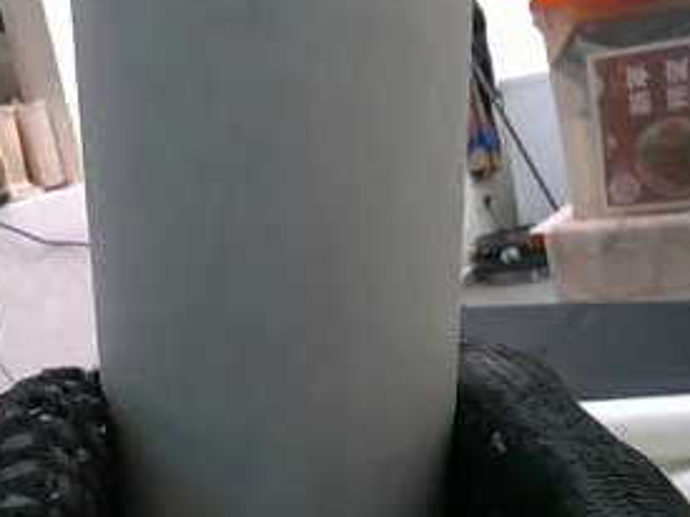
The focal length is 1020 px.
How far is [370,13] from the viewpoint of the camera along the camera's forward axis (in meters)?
0.08

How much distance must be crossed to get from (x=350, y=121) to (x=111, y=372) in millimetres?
30

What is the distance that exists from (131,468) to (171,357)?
12 millimetres

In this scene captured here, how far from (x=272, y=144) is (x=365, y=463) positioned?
27mm

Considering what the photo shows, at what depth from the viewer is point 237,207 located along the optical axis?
0.08 metres

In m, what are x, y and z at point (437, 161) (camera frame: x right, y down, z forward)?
(0.007, -0.007, 0.083)

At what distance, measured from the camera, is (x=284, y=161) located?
0.08 m

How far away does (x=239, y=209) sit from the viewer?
76mm

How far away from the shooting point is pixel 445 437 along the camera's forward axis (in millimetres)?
88

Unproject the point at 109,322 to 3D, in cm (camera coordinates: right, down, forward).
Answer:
(-2.0, 0.6, 8.6)

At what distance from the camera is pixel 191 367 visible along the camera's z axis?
0.264 ft

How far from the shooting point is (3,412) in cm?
8.3

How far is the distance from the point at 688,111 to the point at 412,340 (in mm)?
1108

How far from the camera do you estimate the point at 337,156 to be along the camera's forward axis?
7.7 centimetres

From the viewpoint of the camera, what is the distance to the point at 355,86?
0.08 meters

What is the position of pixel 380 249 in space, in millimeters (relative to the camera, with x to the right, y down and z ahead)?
(3, 0, 80)
